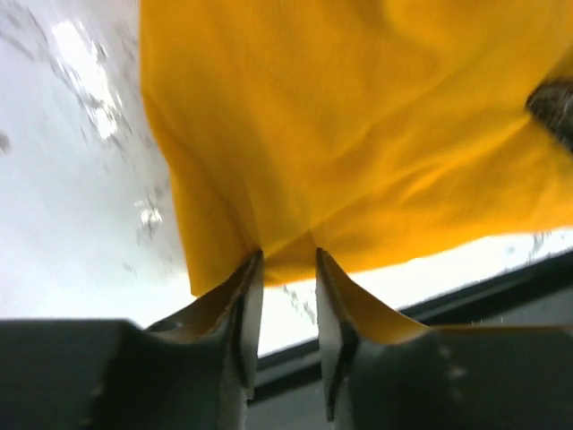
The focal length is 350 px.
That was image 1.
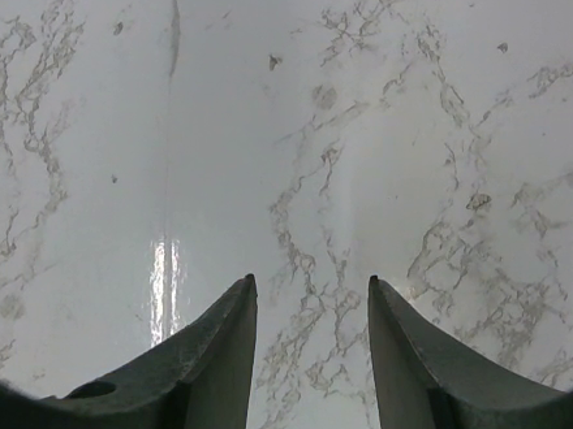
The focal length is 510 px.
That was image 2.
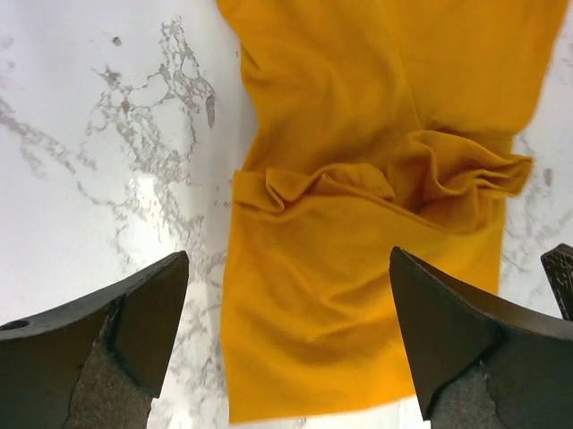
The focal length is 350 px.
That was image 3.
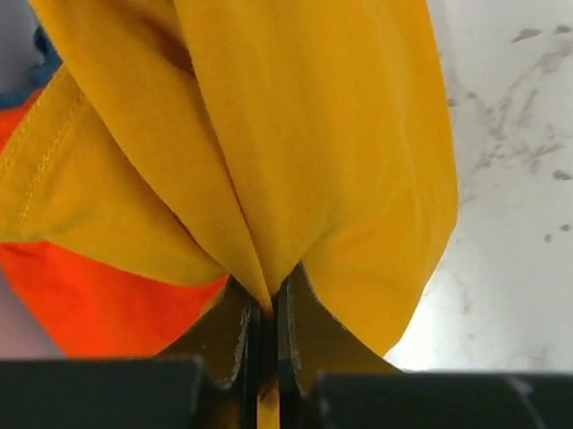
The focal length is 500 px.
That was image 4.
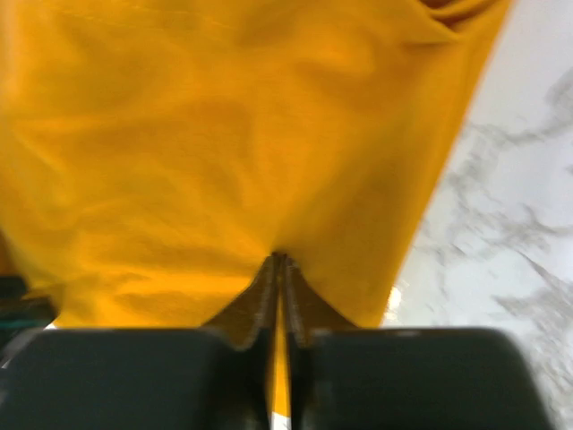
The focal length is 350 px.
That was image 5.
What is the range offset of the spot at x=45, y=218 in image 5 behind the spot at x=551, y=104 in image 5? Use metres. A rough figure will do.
About 0.04 m.
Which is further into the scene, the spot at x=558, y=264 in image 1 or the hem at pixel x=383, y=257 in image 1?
I'd go with the spot at x=558, y=264 in image 1.
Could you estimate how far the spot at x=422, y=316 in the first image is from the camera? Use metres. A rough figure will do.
Roughly 0.22 m from the viewpoint.
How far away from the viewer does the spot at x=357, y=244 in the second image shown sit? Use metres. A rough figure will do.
0.26 m from the camera.
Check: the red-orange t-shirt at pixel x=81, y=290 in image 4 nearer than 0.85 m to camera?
Yes.
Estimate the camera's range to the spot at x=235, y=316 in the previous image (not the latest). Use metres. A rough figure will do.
Its depth is about 0.09 m.
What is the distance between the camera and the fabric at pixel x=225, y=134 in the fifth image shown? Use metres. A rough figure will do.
Close to 0.14 m.
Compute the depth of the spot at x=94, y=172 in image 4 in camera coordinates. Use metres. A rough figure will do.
0.11 m or so.
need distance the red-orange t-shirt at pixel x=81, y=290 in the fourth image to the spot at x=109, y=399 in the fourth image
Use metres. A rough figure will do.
Looks like 0.35 m.
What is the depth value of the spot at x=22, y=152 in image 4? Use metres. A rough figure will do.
About 0.10 m.
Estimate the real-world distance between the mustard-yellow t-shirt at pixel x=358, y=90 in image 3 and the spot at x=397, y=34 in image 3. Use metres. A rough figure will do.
Just about 0.04 m.
